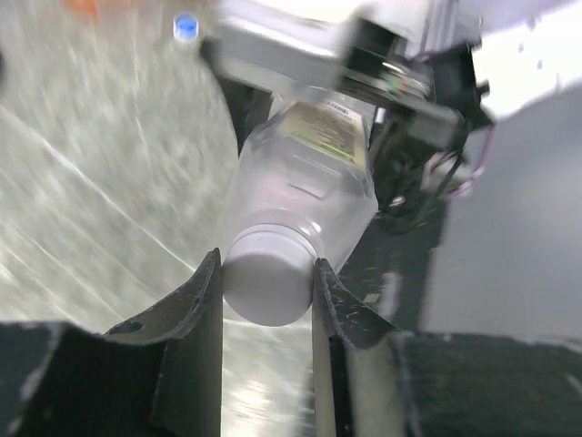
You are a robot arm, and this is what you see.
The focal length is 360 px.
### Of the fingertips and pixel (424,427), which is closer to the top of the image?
The fingertips are nearer the top of the image than pixel (424,427).

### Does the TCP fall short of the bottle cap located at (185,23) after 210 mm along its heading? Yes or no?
Yes.

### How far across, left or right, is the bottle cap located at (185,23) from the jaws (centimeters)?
12.4 cm left, more or less.

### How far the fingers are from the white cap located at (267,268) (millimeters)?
Close to 24 mm.

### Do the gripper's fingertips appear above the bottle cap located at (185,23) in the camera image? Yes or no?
No.

